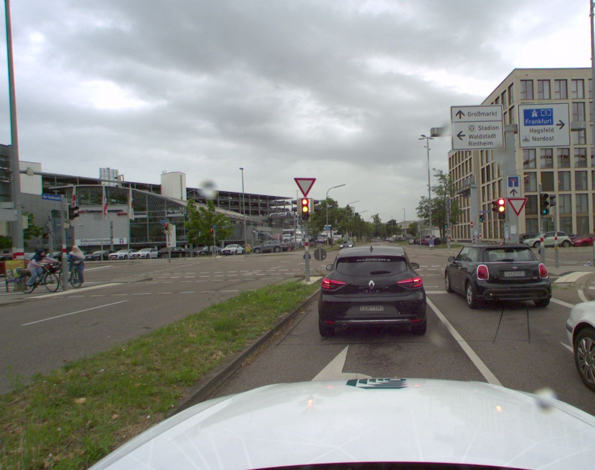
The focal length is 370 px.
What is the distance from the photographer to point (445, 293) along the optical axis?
9.52 metres

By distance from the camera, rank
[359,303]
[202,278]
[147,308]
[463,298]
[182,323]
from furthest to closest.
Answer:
[202,278]
[147,308]
[463,298]
[182,323]
[359,303]

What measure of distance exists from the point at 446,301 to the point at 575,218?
55.9 m

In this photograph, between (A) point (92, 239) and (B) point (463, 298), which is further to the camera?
(A) point (92, 239)

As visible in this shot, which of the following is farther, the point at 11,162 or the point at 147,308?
the point at 11,162

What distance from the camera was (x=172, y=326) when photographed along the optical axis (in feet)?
21.7

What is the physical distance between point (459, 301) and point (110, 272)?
24.5 metres

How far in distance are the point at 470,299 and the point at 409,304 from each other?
9.45ft

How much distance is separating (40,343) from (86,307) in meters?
3.93

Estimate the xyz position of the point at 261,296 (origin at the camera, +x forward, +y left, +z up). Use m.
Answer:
(9.14, 0.77, -1.45)

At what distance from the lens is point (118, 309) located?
9.96m

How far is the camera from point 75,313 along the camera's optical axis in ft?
32.4

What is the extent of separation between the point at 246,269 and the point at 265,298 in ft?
45.1

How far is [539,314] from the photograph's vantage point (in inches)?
249

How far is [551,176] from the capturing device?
163 ft

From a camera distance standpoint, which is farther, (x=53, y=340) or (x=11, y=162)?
(x=11, y=162)

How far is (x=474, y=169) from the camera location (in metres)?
70.6

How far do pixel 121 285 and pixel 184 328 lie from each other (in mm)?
11375

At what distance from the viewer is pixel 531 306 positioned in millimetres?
7128

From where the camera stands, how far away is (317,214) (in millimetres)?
57784

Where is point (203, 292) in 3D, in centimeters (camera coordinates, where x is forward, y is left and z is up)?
(1268, 286, -183)

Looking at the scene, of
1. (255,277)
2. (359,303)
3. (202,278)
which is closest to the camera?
(359,303)

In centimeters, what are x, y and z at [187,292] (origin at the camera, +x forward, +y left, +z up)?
(1300, 342, -186)
